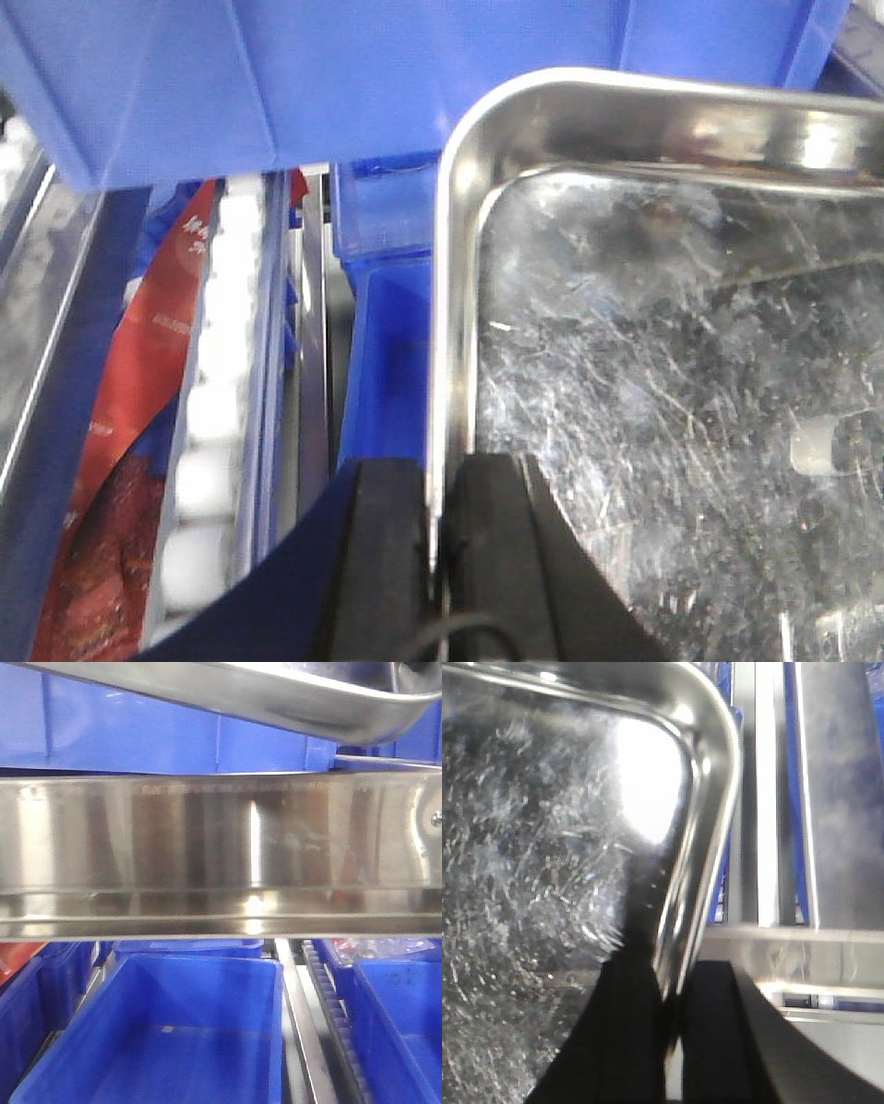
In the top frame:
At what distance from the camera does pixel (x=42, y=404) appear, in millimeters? Somewhere near 292 mm.
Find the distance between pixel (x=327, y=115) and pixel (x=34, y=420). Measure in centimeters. I'd say 20.5 cm.
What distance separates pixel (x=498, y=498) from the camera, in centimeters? It's about 10.1 cm away.
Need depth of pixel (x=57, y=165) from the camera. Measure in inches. 14.3 in.
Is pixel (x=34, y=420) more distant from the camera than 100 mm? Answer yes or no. yes
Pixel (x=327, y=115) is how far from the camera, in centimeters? It's roughly 36.8 cm from the lens.
